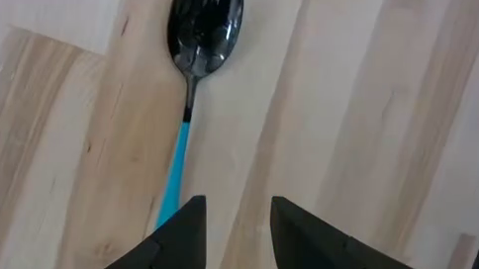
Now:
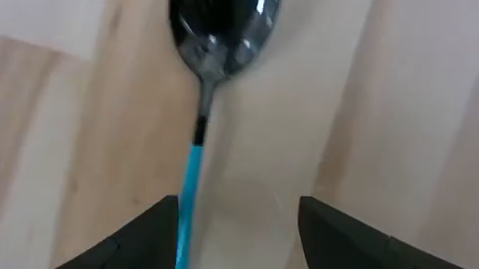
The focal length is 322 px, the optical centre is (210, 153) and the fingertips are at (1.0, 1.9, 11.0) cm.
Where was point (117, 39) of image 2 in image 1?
[124, 42]
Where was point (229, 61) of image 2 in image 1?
[208, 67]
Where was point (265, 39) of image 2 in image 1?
[230, 52]
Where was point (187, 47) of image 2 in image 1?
[182, 56]
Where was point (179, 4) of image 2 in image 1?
[178, 27]
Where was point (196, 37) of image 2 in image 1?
[187, 49]
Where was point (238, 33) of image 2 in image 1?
[214, 48]
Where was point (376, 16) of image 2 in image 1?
[298, 39]
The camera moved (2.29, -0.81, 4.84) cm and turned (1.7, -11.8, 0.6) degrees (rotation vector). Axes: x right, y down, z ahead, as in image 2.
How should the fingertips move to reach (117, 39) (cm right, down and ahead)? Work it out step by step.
In image 1: (124, 42)
Lens distortion: small
Without the rotation = (124, 42) rotated by (-1.7, 11.8, -0.6) degrees = (192, 57)
Disparity in x = 192 - 117 = 75 px
Pixels from centre = 192 - 210 = -18 px
Depth = (focal length × move right - pixels from centre × move ahead) / disparity = (322 × 2.29 - (-18) × 4.84) / 75 = (737.38 - (-87.12)) / 75 = 824.5 / 75 = 11.0 cm
Right of the camera = (x - centre x) × depth / focal length = (117 - 210) × 11.0 / 322 = -3.2 cm
Down from the camera = (y - centre y) × depth / focal length = (39 - 153) × 11.0 / 322 = -3.9 cm
Offset = (right, down, depth) - fingertips = (-3.2, -3.9, 11.0) - (1.0, 1.9, 11.0) = (-4.2, -5.8, 0.0) cm
Between the fingers? no
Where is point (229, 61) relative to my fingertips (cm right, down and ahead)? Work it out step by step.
In image 1: (208, 67)
Lens distortion: small
Without the rotation = (208, 67) rotated by (-1.7, 11.8, -0.6) degrees = (274, 75)
Disparity in x = 274 - 229 = 45 px
Pixels from centre = 274 - 210 = 64 px
Depth = (focal length × move right - pixels from centre × move ahead) / disparity = (322 × 2.29 - 64 × 4.84) / 45 = (737.38 - 309.76) / 45 = 427.62 / 45 = 9.5 cm
Right of the camera = (x - centre x) × depth / focal length = (229 - 210) × 9.5 / 322 = 0.6 cm
Down from the camera = (y - centre y) × depth / focal length = (61 - 153) × 9.5 / 322 = -2.7 cm
Offset = (right, down, depth) - fingertips = (0.6, -2.7, 9.5) - (1.0, 1.9, 11.0) = (-0.4, -4.6, -1.5) cm
Between the fingers? no
